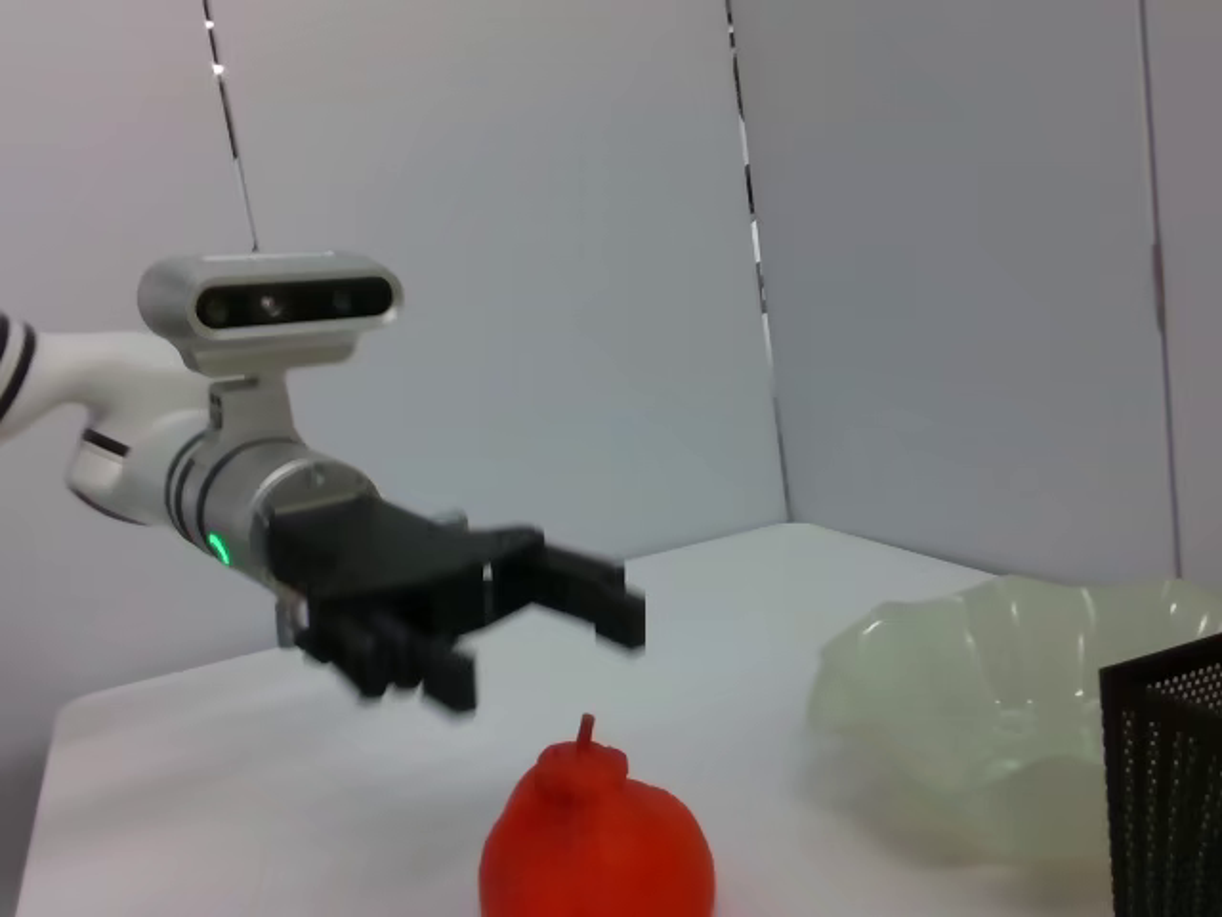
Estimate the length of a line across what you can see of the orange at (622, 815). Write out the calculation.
Real span ≈ 6.8 cm
Edges: (501, 815), (692, 815)
Span in pixels = 692 − 501 = 191 px
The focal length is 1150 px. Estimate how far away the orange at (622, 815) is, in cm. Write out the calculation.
Distance = focal length × real span / span in pixels = 1150 × 6.8 / 191 = 40.9 cm
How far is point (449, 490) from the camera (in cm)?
91.2
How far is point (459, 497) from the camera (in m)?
0.916
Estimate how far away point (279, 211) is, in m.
0.839
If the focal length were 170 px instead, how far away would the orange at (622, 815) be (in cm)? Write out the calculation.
Distance = focal length × real span / span in pixels = 170 × 6.8 / 191 = 6.1 cm
